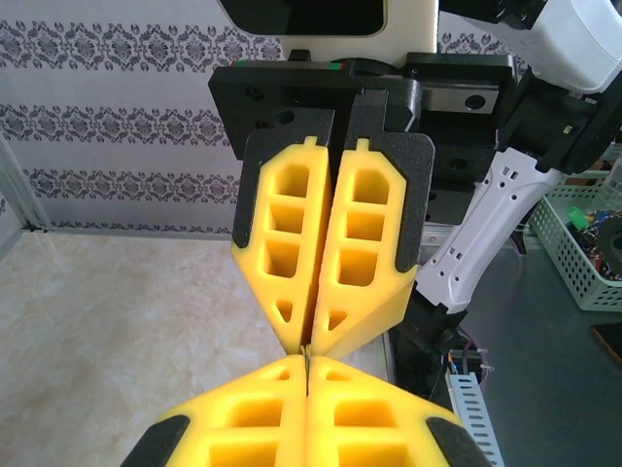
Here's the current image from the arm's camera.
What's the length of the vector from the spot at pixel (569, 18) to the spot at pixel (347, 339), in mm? 284
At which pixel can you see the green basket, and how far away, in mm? (580, 256), 639 mm
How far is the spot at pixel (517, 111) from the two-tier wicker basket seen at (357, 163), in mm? not in frame
